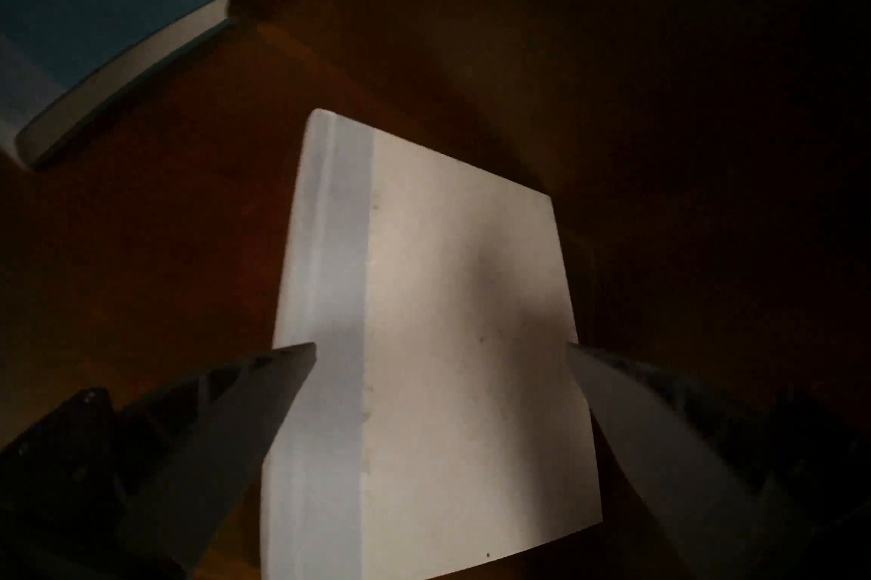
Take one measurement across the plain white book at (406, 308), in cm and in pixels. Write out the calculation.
Actual size: about 24.0 cm
Endpoints: (387, 133), (436, 576)
Apparent size = sqrt((436 - 387)^2 + (576 - 133)^2) = 446 px
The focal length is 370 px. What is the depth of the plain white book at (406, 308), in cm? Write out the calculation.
Depth = focal length * actual size / apparent size = 370 * 24.0 / 446 = 19.9 cm
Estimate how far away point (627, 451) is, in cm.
8.1
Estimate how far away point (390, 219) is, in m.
0.208
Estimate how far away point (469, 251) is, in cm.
23.1
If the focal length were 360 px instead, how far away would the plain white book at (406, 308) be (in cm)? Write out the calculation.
Depth = focal length * actual size / apparent size = 360 * 24.0 / 446 = 19.4 cm
